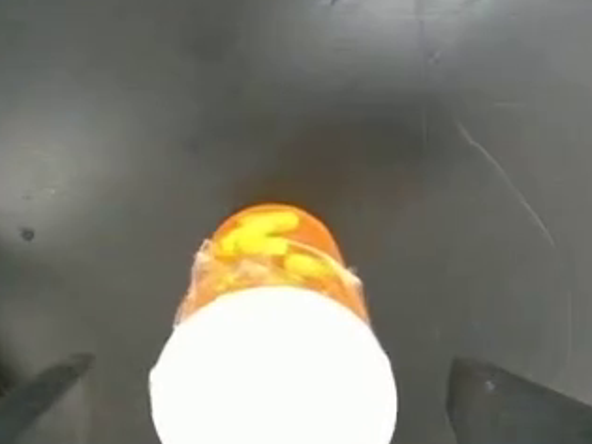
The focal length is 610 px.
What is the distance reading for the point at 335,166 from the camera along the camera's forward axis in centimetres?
16.0

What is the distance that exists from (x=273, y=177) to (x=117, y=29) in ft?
0.17

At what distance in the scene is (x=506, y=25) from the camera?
5.96 inches

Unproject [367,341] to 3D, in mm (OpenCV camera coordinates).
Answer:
(12, 20, 104)

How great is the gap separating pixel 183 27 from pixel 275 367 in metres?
0.09

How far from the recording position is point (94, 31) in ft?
0.48

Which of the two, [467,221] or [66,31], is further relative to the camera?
[467,221]

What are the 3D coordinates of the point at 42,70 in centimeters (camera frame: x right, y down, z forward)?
(-6.3, -3.8, 14.8)

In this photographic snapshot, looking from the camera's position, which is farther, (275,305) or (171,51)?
(171,51)

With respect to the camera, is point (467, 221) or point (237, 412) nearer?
point (237, 412)

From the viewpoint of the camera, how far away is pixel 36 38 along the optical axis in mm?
146

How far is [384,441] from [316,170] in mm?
75

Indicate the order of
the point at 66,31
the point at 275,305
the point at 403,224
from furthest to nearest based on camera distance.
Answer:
1. the point at 403,224
2. the point at 66,31
3. the point at 275,305

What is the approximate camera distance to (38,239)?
0.16 m

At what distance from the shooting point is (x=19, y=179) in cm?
15.7

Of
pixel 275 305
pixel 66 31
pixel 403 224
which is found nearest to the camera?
pixel 275 305

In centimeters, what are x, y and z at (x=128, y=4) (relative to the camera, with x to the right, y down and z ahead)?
(-4.0, -5.1, 14.4)

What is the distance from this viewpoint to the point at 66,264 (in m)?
0.17

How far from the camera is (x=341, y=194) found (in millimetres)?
163

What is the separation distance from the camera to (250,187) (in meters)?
0.16

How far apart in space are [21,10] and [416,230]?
114mm

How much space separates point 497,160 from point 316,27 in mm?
57
